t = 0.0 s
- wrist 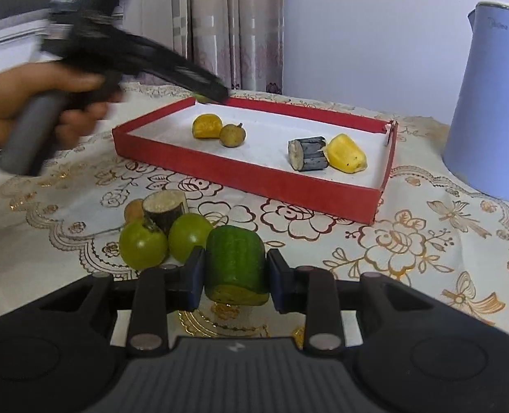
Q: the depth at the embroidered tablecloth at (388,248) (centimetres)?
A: Roughly 22.1 cm.
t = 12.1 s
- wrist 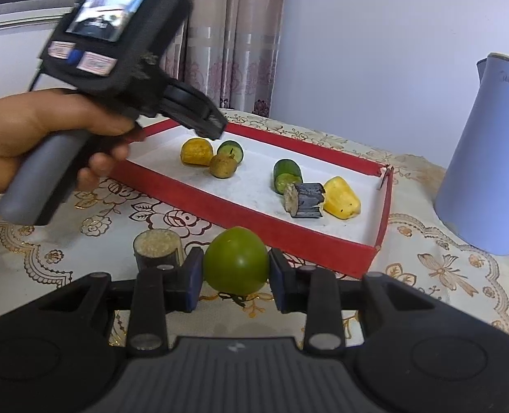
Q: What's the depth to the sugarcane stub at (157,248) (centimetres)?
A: Roughly 19.8 cm.
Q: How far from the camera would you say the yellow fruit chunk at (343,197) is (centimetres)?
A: Roughly 30.7 cm.
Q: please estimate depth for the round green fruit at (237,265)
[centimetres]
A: Roughly 12.5 cm.
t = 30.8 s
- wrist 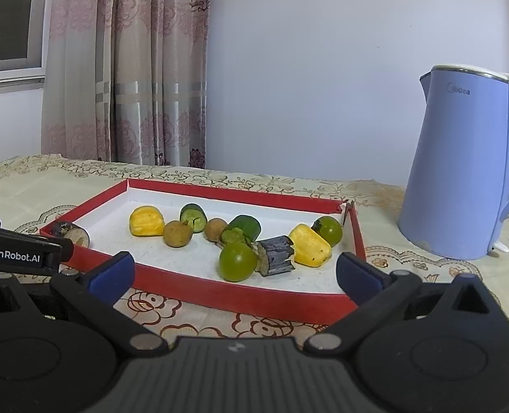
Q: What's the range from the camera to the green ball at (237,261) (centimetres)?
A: Roughly 26.5 cm.
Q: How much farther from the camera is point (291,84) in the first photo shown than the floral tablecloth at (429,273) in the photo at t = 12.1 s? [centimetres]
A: 103.3 cm.
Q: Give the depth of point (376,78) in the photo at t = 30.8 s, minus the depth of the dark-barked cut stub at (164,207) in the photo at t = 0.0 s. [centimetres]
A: 66.0 cm.
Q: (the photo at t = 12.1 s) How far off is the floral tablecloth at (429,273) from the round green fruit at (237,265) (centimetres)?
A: Roughly 22.2 cm.
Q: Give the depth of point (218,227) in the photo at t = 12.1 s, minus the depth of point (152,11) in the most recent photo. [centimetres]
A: -55.9 cm.
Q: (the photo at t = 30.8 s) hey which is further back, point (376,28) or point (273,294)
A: Point (376,28).
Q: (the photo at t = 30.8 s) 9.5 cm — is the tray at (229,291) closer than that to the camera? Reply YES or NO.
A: NO.
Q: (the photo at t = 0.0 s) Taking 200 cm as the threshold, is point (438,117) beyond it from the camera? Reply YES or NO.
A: NO.
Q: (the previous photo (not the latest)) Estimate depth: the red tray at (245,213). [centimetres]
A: Roughly 25.6 cm.
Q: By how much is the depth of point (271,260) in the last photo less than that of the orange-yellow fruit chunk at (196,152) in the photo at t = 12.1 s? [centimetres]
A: 9.2 cm.
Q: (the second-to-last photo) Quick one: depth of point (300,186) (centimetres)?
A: Roughly 29.6 cm.
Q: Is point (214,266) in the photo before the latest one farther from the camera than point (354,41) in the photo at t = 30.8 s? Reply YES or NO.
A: NO.
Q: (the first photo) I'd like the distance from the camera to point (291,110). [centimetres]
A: Roughly 41.9 cm.
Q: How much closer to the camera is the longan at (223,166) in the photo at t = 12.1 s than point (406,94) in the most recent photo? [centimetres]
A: 49.4 cm.
